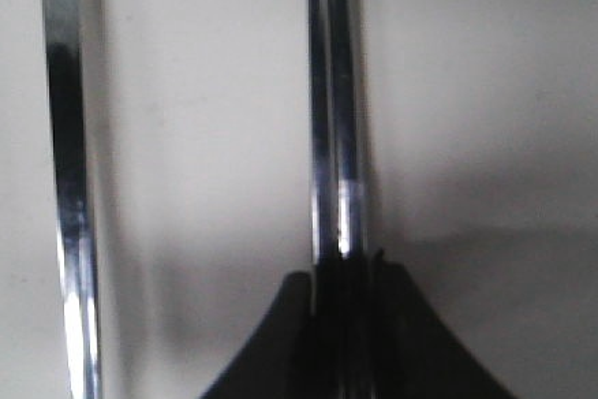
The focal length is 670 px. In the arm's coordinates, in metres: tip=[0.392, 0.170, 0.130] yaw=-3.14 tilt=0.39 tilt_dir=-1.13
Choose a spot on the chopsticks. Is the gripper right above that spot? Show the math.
Chopsticks: at (332, 69)
Where the gripper would land: (358, 308)
Offset right in the image ≈ -0.004 m
Offset up in the image ≈ 0.045 m
Image right, in the arm's axes = (cos(yaw), sin(yaw)) = (cos(-3.14), sin(-3.14)) = (-1.000, -0.002)
Image up, in the arm's axes = (-sin(yaw), cos(yaw)) = (0.002, -1.000)
Move = offset right × image right + offset up × image up = -0.004 × (-1.000, -0.002) + 0.045 × (0.002, -1.000) = (0.004, -0.045) m
Target = tip + move = (0.392, 0.170) + (0.004, -0.045) = (0.396, 0.125) m
Length of the move = √(0.004² + (-0.045)²) = 0.045 m
Lined up (within 0.02 m)? 0.045 ≥ 0.02, so no
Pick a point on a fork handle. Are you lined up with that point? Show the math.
Fork handle: at (67, 166)
Where the gripper would land: (358, 308)
Offset right in the image ≈ -0.058 m
Offset up in the image ≈ 0.027 m
Image right, in the arm's axes = (cos(yaw), sin(yaw)) = (cos(-3.14), sin(-3.14)) = (-1.000, -0.002)
Image up, in the arm's axes = (-sin(yaw), cos(yaw)) = (0.002, -1.000)
Move = offset right × image right + offset up × image up = -0.058 × (-1.000, -0.002) + 0.027 × (0.002, -1.000) = (0.058, -0.027) m
Target = tip + move = (0.392, 0.170) + (0.058, -0.027) = (0.450, 0.143) m
Length of the move = √(0.058² + (-0.027)²) = 0.064 m
Lined up (within 0.02 m)? 0.064 ≥ 0.02, so no
